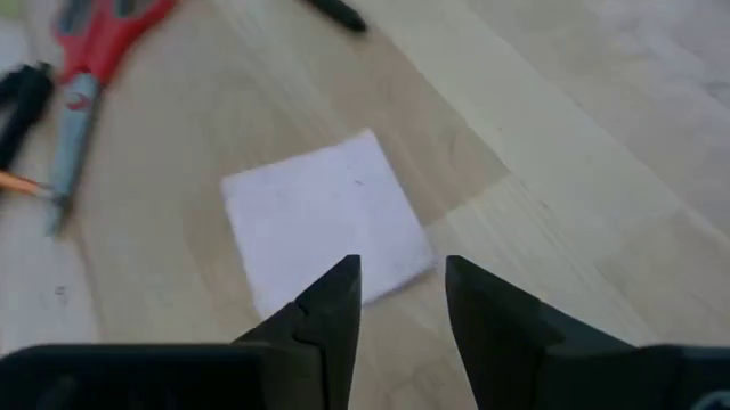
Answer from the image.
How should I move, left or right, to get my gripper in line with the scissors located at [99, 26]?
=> Left.
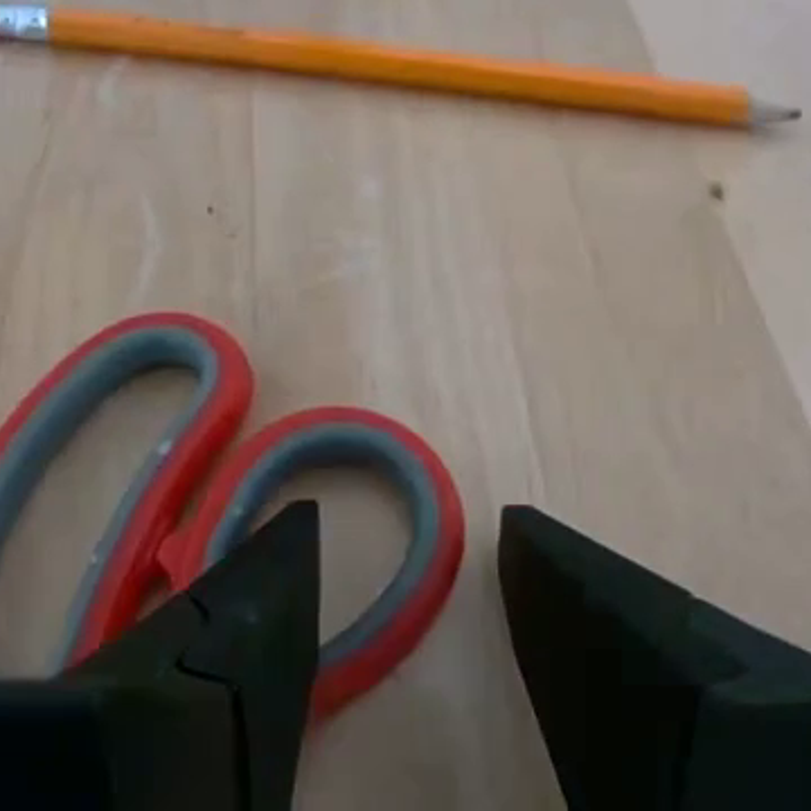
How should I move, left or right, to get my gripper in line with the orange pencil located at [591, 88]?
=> Right.
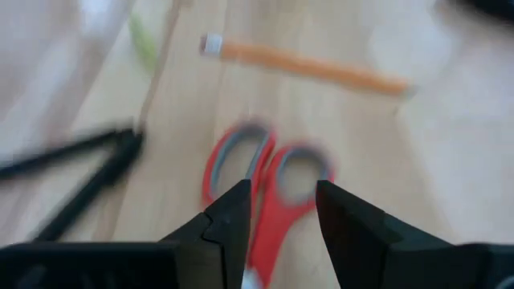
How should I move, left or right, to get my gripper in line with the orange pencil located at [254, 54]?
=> Left.
